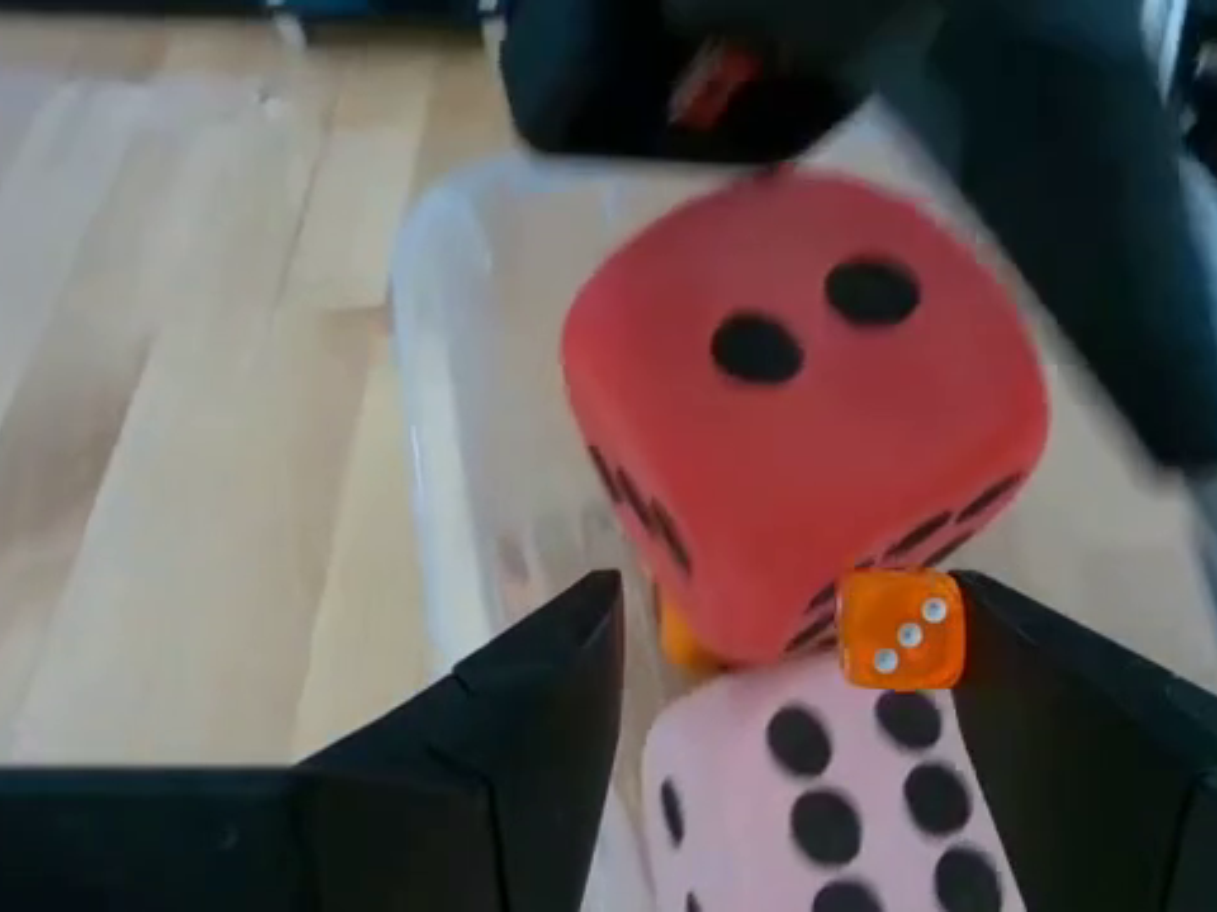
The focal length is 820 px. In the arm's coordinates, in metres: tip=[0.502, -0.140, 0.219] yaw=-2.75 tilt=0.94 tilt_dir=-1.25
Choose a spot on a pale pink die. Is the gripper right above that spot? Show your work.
Pale pink die: pixel (817, 791)
Where the gripper would land: (703, 788)
Gap right in the picture ~ 0.025 m
Gap up in the picture ~ -0.003 m
Picture right, in the arm's axes = (cos(yaw), sin(yaw)) = (cos(-2.75), sin(-2.75)) = (-0.924, -0.382)
Picture up, in the arm's axes = (-sin(yaw), cos(yaw)) = (0.382, -0.924)
Move = gap right * picture right + gap up * picture up = 0.025 * (-0.924, -0.382) + (-0.003) * (0.382, -0.924) = (-0.024, -0.007) m
Goal = tip + move = (0.502, -0.140) + (-0.024, -0.007) = (0.478, -0.147) m
Length of the move = sqrt((-0.024)**2 + (-0.007)**2) = 0.025 m
Lined up (within 0.02 m)? 0.025 >= 0.02, so no
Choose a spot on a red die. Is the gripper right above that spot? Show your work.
Red die: pixel (799, 404)
Where the gripper would land: (703, 788)
Gap right in the picture ~ 0.010 m
Gap up in the picture ~ 0.047 m
Picture right, in the arm's axes = (cos(yaw), sin(yaw)) = (cos(-2.75), sin(-2.75)) = (-0.924, -0.382)
Picture up, in the arm's axes = (-sin(yaw), cos(yaw)) = (0.382, -0.924)
Move = gap right * picture right + gap up * picture up = 0.010 * (-0.924, -0.382) + 0.047 * (0.382, -0.924) = (0.009, -0.047) m
Goal = tip + move = (0.502, -0.140) + (0.009, -0.047) = (0.511, -0.187) m
Length of the move = sqrt(0.009**2 + (-0.047)**2) = 0.048 m
Lined up (within 0.02 m)? 0.048 >= 0.02, so no
